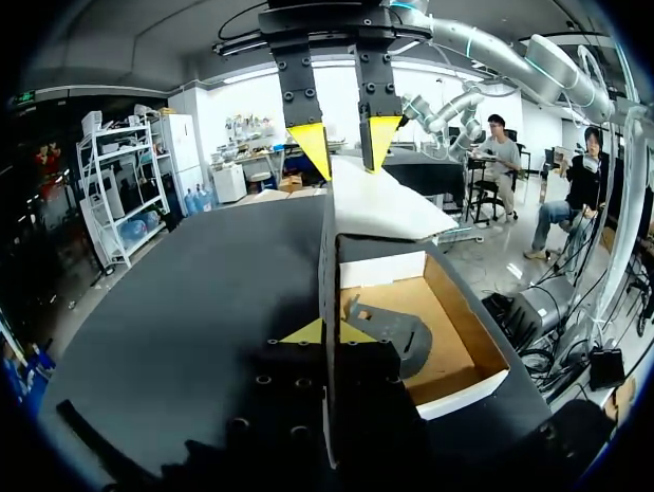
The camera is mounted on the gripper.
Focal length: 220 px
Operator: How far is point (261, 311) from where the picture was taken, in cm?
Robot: Approx. 26.8 centimeters
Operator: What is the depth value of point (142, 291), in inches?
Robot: Approx. 12.4 inches
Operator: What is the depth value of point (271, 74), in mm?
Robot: Approx. 3672 millimeters
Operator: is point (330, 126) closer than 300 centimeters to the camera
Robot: No
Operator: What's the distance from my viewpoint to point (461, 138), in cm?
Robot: Approx. 144.9 centimeters
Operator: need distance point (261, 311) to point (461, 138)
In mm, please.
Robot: Approx. 1942 millimeters
